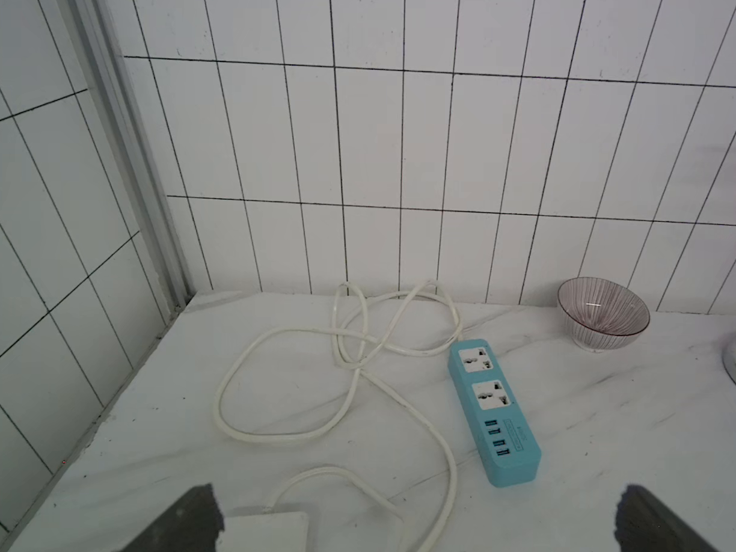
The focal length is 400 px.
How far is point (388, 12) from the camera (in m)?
0.43
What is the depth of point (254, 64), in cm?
45.7
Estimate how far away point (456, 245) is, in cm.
56.6
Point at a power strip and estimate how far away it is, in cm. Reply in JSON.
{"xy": [505, 442], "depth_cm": 38.3}
